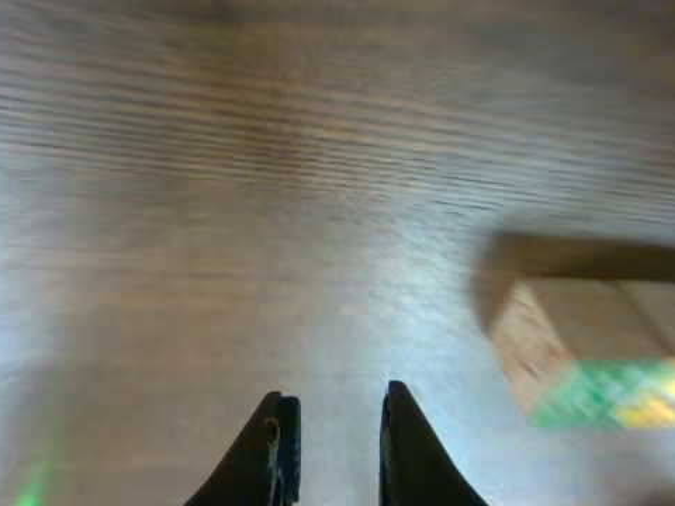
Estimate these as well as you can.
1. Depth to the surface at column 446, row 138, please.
3.7 in.
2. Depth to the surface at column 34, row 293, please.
4.3 in.
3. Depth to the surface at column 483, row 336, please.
5.6 in.
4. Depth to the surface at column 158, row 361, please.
5.2 in.
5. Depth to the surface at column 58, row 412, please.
5.6 in.
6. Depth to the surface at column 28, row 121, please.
3.2 in.
